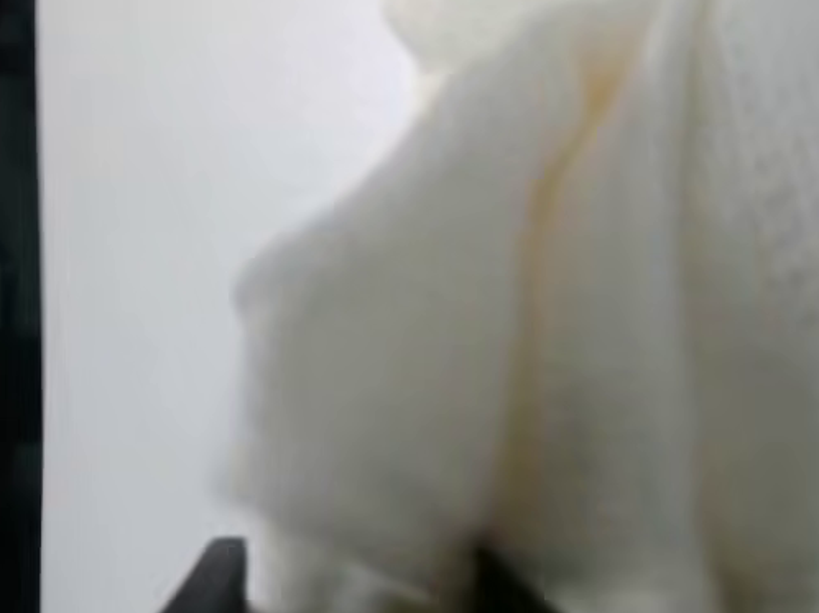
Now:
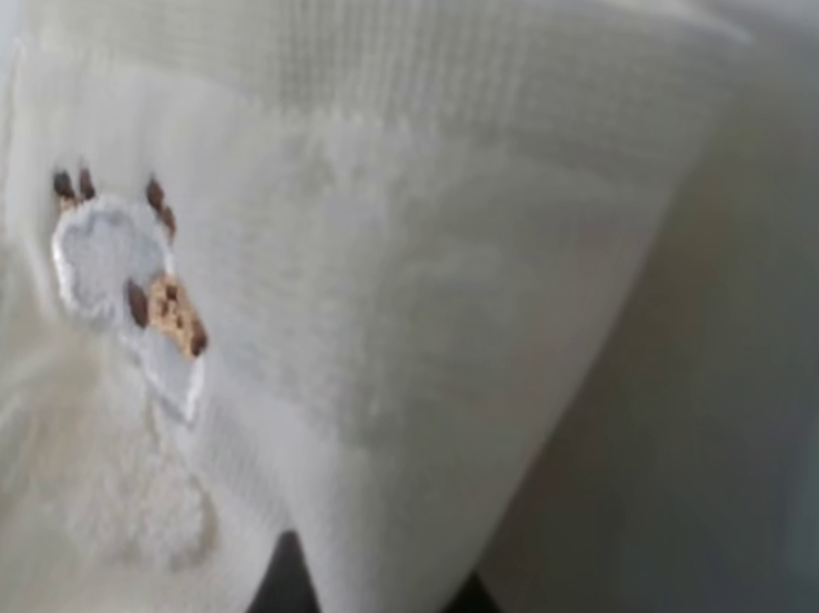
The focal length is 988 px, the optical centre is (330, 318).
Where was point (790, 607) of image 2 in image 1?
on the gripper
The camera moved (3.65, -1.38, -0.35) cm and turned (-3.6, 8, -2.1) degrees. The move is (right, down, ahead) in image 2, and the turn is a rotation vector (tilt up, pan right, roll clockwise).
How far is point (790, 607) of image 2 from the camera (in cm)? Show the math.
Match in image 1: it moves with the camera, so can't triangulate
Depth ~ 9.8 cm
